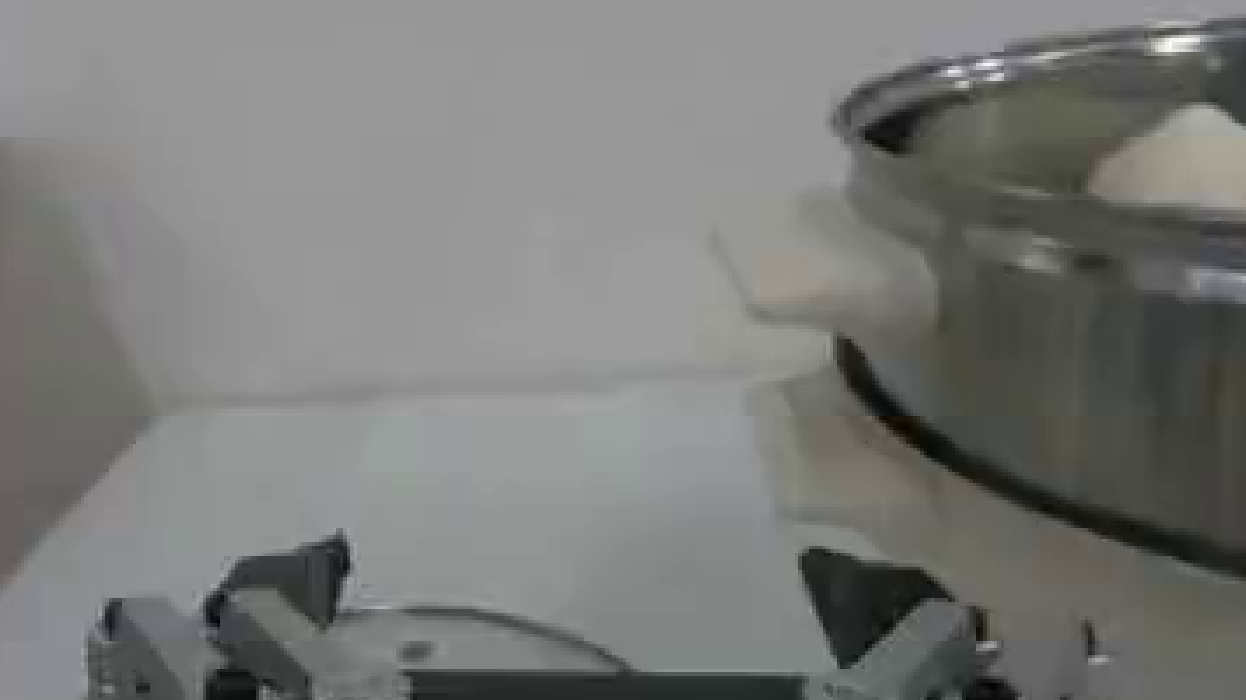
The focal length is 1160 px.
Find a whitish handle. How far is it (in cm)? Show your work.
Position in the image: (834, 278)
Endpoints: (720, 250), (933, 270)
Size in pixels = √((933 − 720)² + (270 − 250)²) = 214 px
Actual size ≈ 5.7 cm
Depth = focal length × actual size ÷ size in pixels = 1160 × 5.7 ÷ 214 = 30.9 cm
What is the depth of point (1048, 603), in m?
0.27
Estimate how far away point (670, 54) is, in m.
0.67
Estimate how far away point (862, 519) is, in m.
0.31
